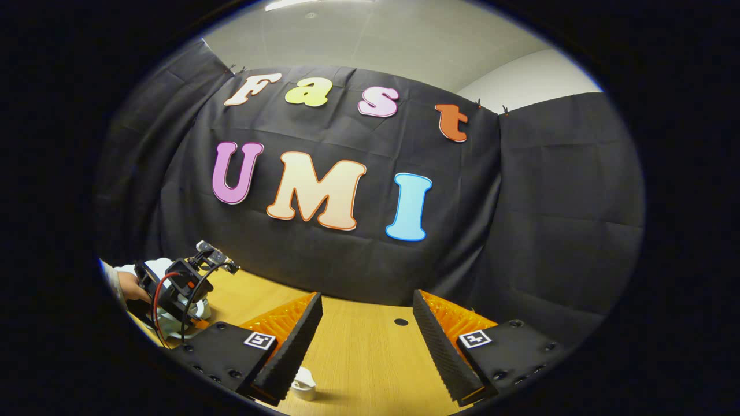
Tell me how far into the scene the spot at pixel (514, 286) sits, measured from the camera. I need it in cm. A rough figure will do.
58 cm
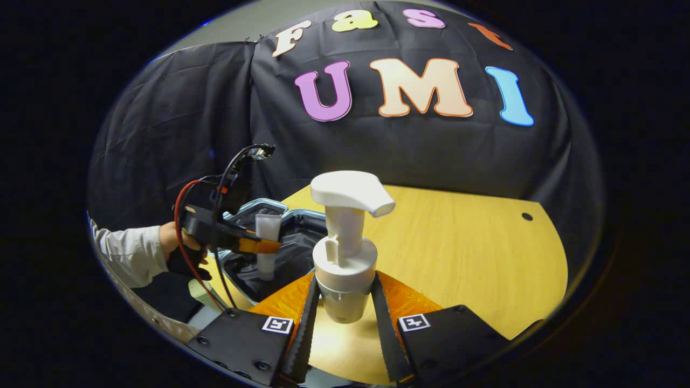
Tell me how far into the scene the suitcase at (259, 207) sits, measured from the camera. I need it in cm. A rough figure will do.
61 cm
